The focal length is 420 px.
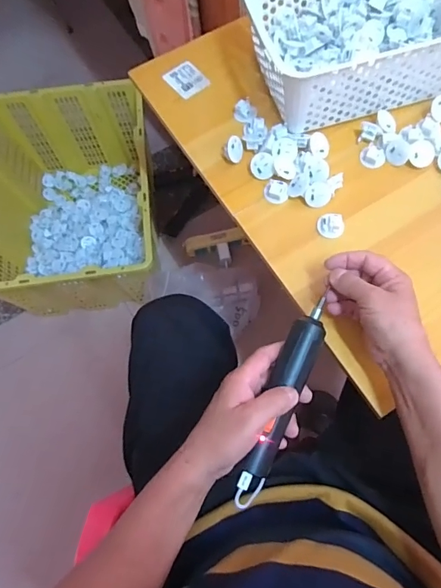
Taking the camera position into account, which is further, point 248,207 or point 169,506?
point 248,207

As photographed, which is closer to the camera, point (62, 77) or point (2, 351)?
point (2, 351)

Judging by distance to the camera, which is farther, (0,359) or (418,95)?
(0,359)

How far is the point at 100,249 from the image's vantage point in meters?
1.00

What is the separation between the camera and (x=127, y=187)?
3.778ft

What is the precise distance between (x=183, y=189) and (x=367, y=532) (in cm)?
93.6

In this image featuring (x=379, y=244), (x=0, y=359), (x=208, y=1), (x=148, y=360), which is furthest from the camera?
(x=0, y=359)

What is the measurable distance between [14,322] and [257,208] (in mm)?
768

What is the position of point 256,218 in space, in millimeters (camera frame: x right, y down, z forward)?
(48, -97, 534)

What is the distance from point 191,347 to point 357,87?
39.9 centimetres

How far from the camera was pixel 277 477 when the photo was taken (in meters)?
0.49

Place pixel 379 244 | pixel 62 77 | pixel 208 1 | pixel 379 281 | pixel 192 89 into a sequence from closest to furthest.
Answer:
1. pixel 379 281
2. pixel 379 244
3. pixel 192 89
4. pixel 208 1
5. pixel 62 77

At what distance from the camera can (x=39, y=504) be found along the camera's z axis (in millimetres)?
1049

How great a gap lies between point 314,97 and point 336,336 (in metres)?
0.29

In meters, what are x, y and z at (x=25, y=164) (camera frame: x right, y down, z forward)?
(-0.490, -0.331, 1.125)

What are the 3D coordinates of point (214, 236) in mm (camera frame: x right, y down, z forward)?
(-9, -144, 1059)

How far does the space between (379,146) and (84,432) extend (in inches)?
38.27

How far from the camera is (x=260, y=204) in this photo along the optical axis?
1.769ft

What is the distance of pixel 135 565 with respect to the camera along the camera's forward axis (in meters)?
0.35

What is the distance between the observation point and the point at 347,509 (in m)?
0.45

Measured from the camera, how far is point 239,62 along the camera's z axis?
642 mm

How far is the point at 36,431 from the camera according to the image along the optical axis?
107.3 cm

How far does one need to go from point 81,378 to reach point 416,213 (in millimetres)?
897
